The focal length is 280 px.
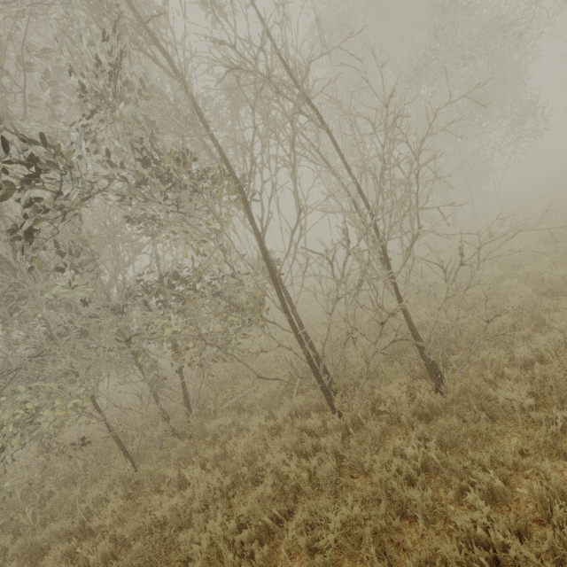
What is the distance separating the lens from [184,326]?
6.64 m

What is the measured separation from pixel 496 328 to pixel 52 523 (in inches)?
372

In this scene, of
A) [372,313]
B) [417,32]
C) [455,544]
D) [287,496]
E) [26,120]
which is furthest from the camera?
[417,32]

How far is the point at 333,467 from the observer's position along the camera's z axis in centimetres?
425

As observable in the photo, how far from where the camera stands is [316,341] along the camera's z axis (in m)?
8.53

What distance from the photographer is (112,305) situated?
6.88 meters

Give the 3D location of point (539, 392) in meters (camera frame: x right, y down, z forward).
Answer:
(3.53, 1.50, 3.92)

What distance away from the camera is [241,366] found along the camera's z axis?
31.4 feet

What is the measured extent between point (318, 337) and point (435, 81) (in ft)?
38.9

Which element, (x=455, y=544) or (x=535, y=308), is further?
(x=535, y=308)

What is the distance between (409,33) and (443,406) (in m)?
19.4

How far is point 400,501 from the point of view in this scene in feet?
11.2

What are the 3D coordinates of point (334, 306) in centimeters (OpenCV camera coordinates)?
(90, 40, 500)

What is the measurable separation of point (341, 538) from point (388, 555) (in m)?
0.49

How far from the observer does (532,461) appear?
3.46 meters

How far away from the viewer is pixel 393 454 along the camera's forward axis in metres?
4.35

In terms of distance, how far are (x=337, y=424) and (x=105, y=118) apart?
6.60m

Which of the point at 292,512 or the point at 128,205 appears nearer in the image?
the point at 292,512

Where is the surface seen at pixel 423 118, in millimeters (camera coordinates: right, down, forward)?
(6722, -7909, 13570)

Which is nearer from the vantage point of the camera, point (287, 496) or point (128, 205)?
point (287, 496)

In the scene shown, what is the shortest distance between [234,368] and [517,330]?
7.13m

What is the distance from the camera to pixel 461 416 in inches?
176

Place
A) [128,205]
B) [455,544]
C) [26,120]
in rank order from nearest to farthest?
[455,544]
[128,205]
[26,120]
